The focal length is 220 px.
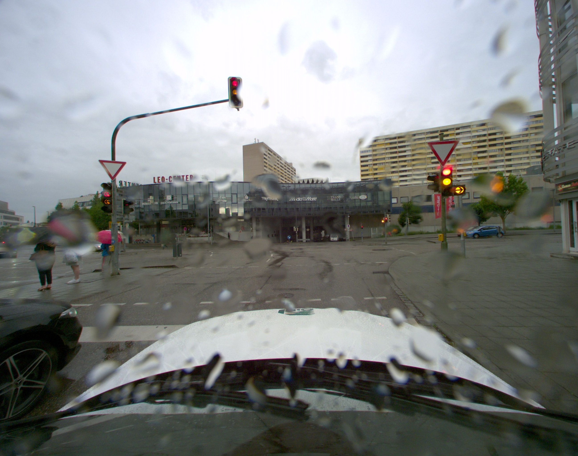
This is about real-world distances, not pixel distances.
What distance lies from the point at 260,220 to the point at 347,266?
4241cm

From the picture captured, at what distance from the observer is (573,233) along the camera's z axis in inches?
343

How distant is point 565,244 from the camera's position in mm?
9057

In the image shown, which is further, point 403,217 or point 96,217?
point 96,217

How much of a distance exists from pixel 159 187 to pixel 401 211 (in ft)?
155

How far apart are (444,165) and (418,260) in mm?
4632

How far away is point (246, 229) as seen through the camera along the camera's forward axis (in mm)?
48997

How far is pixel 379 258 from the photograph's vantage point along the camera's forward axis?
34.4ft

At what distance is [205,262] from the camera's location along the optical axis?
11689 mm

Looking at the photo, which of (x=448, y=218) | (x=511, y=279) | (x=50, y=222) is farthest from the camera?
(x=50, y=222)

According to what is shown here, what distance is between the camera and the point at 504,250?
1179cm

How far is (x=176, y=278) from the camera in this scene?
737 centimetres

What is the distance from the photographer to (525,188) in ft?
99.4

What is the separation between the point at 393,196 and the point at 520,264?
4806 cm

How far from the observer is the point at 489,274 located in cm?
624

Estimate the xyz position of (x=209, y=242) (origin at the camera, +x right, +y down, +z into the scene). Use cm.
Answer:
(-1624, 310, 4226)

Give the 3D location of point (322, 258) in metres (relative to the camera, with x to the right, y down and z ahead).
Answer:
(1.57, 1.70, 11.69)

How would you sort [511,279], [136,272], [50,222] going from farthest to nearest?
[50,222], [136,272], [511,279]

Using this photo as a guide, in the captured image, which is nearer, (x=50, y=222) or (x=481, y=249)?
(x=481, y=249)

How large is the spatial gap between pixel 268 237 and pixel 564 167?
4818 cm

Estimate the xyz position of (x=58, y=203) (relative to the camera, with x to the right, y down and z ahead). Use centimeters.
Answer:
(-7642, -743, 7055)

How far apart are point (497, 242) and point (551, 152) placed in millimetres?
11473

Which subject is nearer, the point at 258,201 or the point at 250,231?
the point at 258,201
